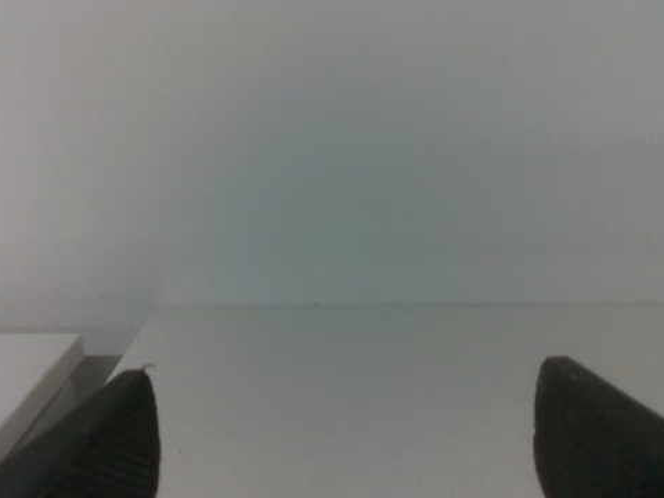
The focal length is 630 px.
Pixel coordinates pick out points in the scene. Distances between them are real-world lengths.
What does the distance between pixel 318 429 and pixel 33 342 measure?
1.030ft

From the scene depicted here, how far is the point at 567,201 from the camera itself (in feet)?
2.03

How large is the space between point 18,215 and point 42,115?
110 mm

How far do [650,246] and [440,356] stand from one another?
251 millimetres

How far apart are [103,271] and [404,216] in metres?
0.32

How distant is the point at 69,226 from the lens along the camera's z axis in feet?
2.12

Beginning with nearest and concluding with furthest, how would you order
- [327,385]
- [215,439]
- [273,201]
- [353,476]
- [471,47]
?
[353,476] → [215,439] → [327,385] → [471,47] → [273,201]

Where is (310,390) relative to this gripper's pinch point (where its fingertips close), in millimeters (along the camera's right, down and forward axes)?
(-20, 86, 400)

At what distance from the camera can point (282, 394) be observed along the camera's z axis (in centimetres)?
51.3

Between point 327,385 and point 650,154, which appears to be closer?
point 327,385

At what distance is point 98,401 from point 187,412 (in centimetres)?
41.2

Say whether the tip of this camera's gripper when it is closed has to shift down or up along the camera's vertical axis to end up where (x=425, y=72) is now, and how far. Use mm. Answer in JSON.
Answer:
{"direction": "up", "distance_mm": 194}

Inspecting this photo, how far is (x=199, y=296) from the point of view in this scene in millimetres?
671

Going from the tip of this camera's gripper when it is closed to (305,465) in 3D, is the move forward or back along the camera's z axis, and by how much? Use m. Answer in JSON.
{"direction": "forward", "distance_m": 0.311}

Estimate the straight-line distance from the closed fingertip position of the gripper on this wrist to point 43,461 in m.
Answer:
0.05

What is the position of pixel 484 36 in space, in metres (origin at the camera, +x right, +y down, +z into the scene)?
(0.137, -0.191, 0.568)

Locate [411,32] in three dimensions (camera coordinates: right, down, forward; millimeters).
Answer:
(72, -196, 568)

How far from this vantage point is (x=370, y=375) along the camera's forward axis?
538 millimetres

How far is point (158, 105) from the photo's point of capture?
0.60 meters

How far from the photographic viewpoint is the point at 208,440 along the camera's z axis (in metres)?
0.46

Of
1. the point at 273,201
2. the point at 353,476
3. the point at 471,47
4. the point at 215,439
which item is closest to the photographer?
the point at 353,476

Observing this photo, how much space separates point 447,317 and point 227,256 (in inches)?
9.24

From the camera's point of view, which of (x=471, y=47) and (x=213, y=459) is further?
(x=471, y=47)

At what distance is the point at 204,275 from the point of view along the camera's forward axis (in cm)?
66.1

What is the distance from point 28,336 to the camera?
0.61 metres

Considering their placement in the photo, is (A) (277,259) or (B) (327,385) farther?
(A) (277,259)

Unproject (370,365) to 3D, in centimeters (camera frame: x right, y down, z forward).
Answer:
(3.3, 10.3, 55.2)
